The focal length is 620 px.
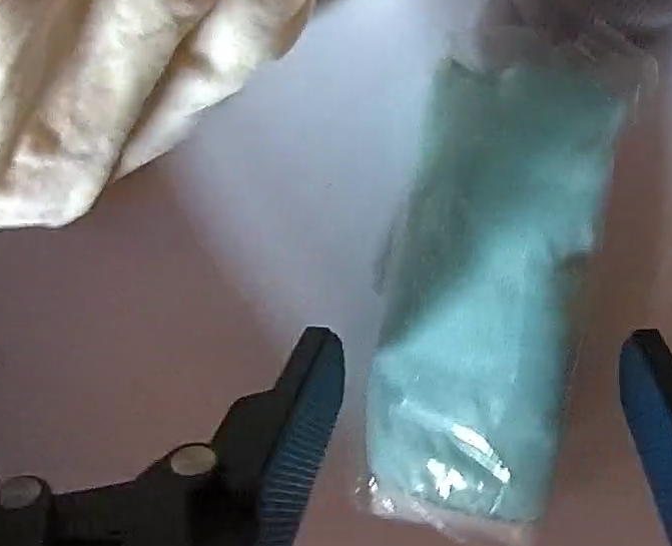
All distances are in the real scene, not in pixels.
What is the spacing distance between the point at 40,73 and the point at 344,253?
0.11m

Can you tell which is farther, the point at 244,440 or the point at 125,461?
the point at 125,461

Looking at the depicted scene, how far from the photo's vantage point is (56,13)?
13.0 centimetres

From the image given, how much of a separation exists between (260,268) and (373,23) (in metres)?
0.09

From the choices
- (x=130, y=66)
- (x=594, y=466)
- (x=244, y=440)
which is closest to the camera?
(x=244, y=440)

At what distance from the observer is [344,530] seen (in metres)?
0.22

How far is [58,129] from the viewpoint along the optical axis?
0.14m

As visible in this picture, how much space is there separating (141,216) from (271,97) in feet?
0.20

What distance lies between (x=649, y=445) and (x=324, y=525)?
0.493ft

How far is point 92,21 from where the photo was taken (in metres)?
0.14

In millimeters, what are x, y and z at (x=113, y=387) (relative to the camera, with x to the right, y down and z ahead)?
(-83, 43, 215)

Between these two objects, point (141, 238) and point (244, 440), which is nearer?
point (244, 440)

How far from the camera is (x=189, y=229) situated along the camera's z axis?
20.3 cm

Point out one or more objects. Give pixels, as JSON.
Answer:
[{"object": "bagged teal cloth", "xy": [495, 271]}]

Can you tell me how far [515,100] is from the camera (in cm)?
16.0

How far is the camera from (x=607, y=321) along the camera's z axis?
0.635ft

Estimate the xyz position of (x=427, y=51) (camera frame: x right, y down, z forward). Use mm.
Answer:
(28, -70, 186)

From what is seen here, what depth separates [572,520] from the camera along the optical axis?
0.677ft
